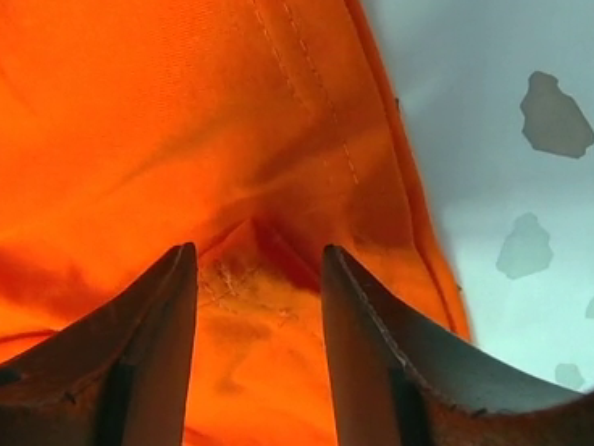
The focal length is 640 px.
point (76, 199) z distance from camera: 169 millimetres
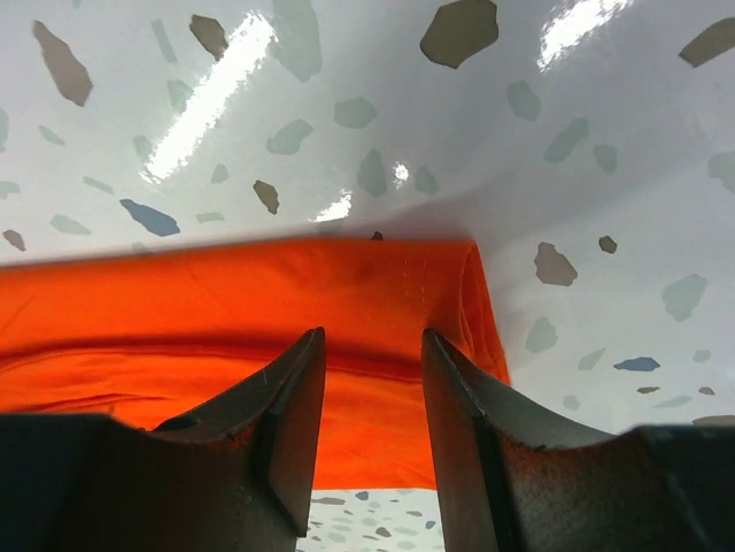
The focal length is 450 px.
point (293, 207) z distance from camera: 152 millimetres
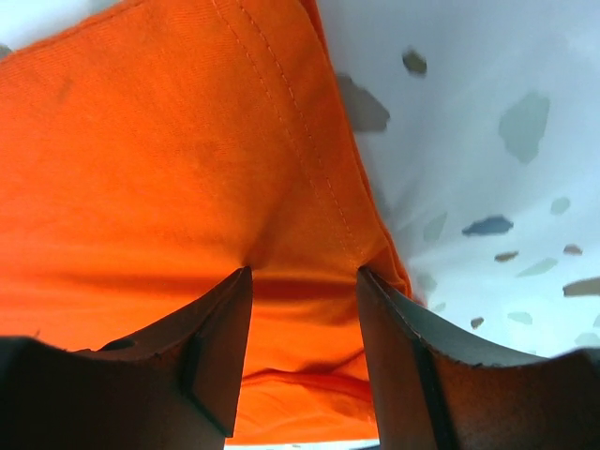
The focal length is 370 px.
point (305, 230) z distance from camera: 131 millimetres
